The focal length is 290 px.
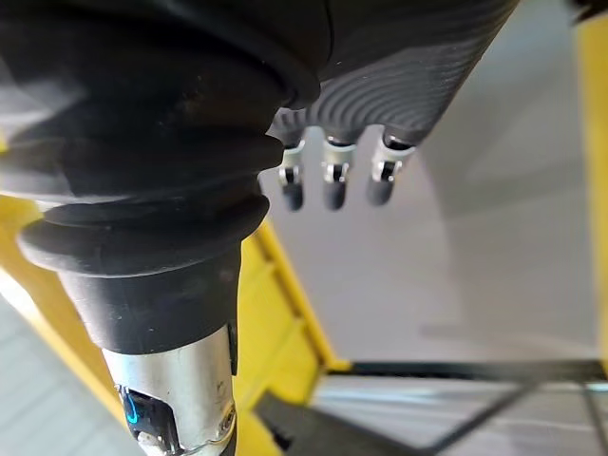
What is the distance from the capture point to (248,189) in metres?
0.077

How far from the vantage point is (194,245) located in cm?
6.6

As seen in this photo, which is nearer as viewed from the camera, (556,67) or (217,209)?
(217,209)

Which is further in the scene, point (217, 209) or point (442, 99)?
point (442, 99)

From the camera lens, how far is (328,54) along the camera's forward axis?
0.071 metres

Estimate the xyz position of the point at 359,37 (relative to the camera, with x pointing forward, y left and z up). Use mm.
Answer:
(69, -15, 50)

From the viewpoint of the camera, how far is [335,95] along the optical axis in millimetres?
96

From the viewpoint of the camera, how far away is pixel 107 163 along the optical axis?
1.81 inches

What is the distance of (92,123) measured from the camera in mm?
44

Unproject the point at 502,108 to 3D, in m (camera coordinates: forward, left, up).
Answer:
(0.253, -0.183, 0.118)

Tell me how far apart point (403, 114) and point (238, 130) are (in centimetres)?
7.2

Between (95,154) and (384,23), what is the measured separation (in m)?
0.068

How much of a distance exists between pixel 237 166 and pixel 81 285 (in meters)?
0.042

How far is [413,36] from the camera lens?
7.0cm

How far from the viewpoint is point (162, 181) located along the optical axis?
5.3cm

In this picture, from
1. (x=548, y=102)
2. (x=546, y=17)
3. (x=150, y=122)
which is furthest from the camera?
(x=548, y=102)

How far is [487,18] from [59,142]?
100mm

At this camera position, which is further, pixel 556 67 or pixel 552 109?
pixel 552 109

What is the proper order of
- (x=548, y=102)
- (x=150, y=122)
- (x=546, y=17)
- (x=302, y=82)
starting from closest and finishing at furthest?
1. (x=150, y=122)
2. (x=302, y=82)
3. (x=546, y=17)
4. (x=548, y=102)

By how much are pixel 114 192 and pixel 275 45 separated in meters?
0.039

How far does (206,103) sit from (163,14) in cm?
1.3

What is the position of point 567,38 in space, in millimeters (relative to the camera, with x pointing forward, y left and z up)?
(146, -145, 108)

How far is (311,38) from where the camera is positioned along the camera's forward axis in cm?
6.2
